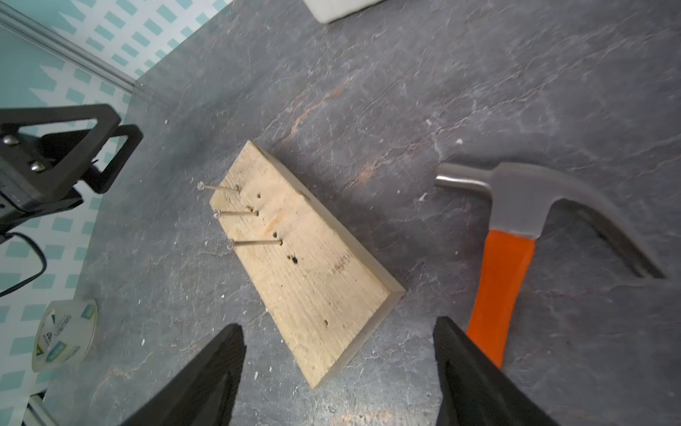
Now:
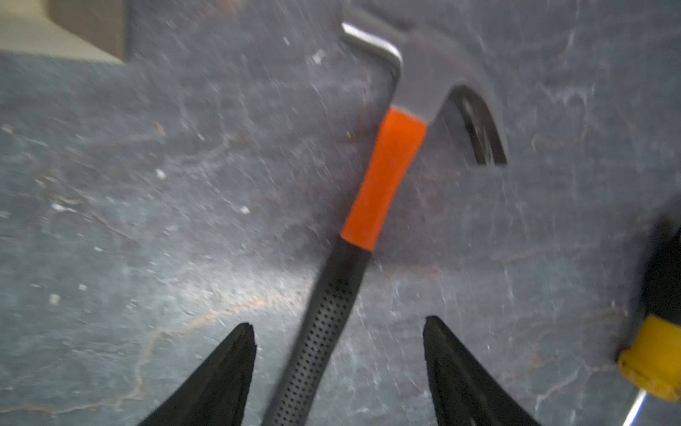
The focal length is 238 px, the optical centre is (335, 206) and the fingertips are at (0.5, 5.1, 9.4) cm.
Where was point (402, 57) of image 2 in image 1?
[490, 187]
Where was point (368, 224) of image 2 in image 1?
[486, 341]
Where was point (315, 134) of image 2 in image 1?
[427, 255]
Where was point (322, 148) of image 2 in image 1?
[435, 266]
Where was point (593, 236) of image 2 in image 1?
out of view
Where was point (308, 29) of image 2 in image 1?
[413, 181]
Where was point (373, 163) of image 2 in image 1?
[483, 278]
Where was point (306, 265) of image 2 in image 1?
[431, 382]
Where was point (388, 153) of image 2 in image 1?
[497, 268]
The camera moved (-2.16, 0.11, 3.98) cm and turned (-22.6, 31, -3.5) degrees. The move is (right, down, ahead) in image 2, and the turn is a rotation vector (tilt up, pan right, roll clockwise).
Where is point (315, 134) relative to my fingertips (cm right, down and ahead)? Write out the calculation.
Same point in image 1: (427, 255)
Lens distortion: small, but non-square pixels can throw off triangulation
Depth by eye ≈ 14.4 cm
Right of the camera ≈ -1.2 cm
Down from the camera ≈ -4.1 cm
From the fingertips = (right, down, depth) - fingertips = (-1.2, -4.1, 14.4) - (0.5, 5.1, 9.4) = (-1.7, -9.2, 5.0) cm
Is that point where the fingertips would close? no
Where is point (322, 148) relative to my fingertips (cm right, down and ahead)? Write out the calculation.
Same point in image 1: (435, 266)
Lens distortion: small
With the camera's turn undone = (435, 266) rotated by (22.6, -31, 3.5) degrees = (298, 169)
Parallax in x = 298 - 322 = -24 px
Pixels from centre = 298 - 335 = -37 px
Depth = (focal length × move right - pixels from centre × move ahead) / parallax = (238 × (-2.16) - (-37) × 3.98) / (-24) = (-514.08 - (-147.26)) / (-24) = -366.82 / (-24) = 15.3 cm
Right of the camera ≈ -0.8 cm
Down from the camera ≈ -3.5 cm
From the fingertips = (right, down, depth) - fingertips = (-0.8, -3.5, 15.3) - (0.5, 5.1, 9.4) = (-1.3, -8.6, 5.9) cm
Is that point where the fingertips would close? no
